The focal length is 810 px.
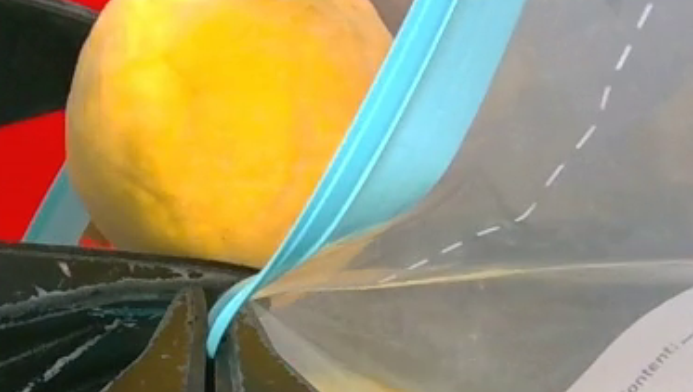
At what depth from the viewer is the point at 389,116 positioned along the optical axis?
140 millimetres

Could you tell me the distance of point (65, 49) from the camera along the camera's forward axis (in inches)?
7.41

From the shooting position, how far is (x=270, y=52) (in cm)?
15.4

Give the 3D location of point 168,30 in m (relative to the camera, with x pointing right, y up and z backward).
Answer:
(-0.035, 0.032, -0.152)

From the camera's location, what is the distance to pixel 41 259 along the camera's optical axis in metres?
0.126

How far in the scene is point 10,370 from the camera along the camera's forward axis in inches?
5.26

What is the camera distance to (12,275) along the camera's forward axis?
4.72 inches

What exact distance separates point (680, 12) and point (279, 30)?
0.297 m

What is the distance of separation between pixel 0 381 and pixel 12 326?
17mm

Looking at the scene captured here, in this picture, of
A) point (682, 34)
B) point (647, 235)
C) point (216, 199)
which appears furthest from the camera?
point (682, 34)

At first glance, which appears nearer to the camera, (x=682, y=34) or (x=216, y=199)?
(x=216, y=199)

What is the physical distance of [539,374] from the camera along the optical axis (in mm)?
349

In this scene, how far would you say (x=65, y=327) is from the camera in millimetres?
133

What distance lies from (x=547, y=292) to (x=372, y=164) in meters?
0.241

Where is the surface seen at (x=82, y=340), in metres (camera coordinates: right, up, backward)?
(-0.047, -0.026, -0.138)

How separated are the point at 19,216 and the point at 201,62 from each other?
0.200 meters
